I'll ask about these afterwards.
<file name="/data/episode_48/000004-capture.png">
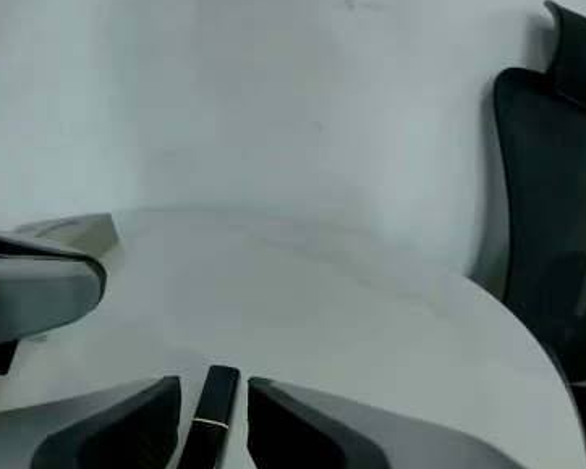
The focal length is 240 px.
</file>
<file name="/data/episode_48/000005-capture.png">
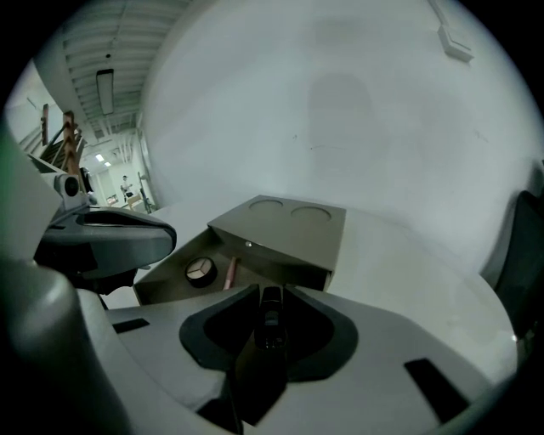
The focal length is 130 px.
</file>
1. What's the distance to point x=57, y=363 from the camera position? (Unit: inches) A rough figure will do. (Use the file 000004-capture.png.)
Roughly 5 inches from the viewpoint.
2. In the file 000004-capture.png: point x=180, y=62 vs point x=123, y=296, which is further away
The more distant is point x=180, y=62.
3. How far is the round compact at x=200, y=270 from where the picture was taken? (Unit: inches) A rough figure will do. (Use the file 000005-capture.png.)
It's about 7 inches away.
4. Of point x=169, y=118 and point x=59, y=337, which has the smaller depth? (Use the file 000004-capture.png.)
Point x=59, y=337, by the look of it.
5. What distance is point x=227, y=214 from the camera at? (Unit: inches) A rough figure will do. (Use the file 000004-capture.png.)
17 inches or so.
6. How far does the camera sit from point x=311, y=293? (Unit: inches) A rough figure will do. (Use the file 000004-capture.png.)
I'd say 10 inches.
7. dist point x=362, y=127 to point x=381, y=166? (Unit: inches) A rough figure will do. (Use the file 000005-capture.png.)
Somewhere around 5 inches.
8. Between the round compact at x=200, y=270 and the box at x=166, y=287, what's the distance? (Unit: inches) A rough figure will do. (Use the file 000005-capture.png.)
3 inches or so.
